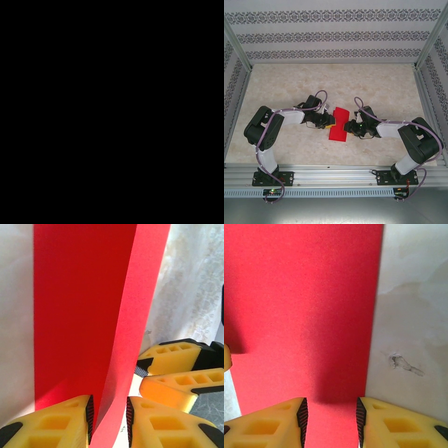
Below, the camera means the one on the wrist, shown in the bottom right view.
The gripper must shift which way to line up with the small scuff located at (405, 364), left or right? right
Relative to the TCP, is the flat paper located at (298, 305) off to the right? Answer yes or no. No.
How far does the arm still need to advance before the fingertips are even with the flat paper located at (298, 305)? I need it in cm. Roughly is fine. 2
